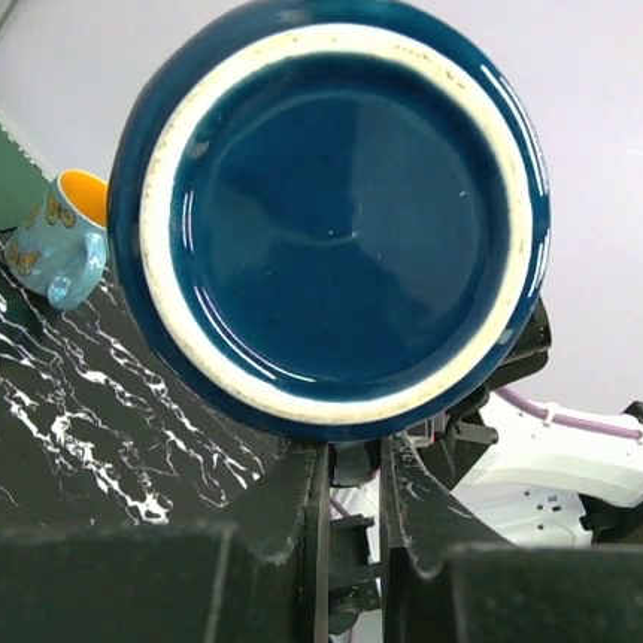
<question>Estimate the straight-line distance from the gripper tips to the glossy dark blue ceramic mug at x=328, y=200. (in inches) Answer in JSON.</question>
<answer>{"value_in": 2.5}</answer>
